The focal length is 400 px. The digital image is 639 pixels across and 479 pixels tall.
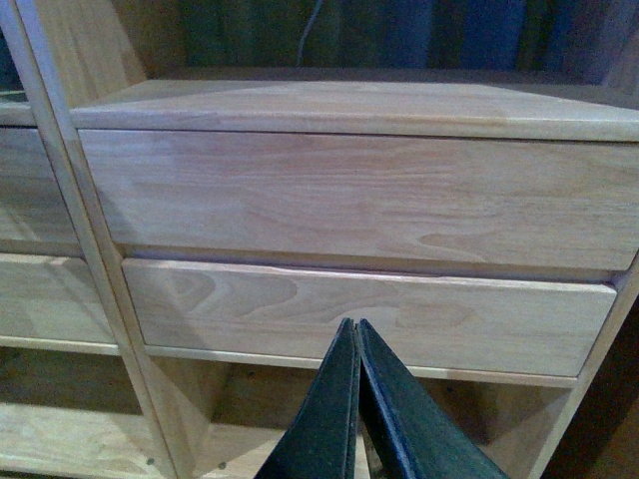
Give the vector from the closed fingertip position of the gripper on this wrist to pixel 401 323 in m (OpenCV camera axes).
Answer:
(0.089, 0.071, 0.368)

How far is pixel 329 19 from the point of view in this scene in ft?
2.177

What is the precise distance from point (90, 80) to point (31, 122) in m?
0.069

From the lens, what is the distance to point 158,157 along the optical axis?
0.384 metres

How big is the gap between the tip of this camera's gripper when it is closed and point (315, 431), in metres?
0.039

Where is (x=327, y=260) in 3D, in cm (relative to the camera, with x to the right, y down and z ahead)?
(0.9, 1.8, 43.9)

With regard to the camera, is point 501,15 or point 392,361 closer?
point 392,361

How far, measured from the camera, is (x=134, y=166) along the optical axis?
1.284ft

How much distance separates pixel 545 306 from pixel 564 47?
396 mm

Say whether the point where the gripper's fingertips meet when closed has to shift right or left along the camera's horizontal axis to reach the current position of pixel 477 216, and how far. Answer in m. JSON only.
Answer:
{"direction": "right", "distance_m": 0.145}

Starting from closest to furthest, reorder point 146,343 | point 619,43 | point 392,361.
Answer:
1. point 392,361
2. point 619,43
3. point 146,343

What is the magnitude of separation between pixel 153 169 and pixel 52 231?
0.167 m

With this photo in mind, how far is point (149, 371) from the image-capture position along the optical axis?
586 millimetres

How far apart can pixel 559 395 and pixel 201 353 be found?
19.51 inches

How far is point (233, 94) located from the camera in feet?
1.392

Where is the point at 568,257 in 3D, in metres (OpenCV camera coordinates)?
(0.251, 0.014, 0.398)

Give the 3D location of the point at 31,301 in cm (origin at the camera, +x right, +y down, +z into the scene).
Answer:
(-38.1, 7.6, 52.0)

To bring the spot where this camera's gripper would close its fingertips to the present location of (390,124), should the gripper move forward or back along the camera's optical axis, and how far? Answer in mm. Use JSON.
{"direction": "forward", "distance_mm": 243}

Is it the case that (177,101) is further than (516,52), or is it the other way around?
(516,52)

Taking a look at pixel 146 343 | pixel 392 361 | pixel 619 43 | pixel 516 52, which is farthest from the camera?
pixel 516 52

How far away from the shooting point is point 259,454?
842mm

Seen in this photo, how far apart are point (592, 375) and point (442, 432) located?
21.56 inches

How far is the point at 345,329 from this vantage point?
9.1 cm

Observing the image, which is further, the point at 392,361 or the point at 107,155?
the point at 107,155

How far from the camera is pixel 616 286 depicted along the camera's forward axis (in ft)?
1.375

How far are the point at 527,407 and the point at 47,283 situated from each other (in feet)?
2.421

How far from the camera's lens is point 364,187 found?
0.378 m
